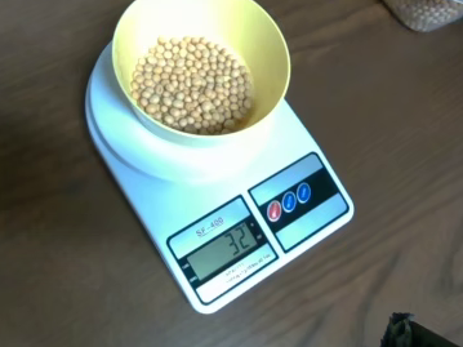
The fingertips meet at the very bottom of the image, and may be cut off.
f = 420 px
To be level with the pale yellow bowl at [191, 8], the gripper must still advance 10 in.
The gripper's remaining advance to be level with the white scale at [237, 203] is 8 in.
Distance from the fingertips to the display: 9 in.
The lateral correction needed for the white scale is to the right.
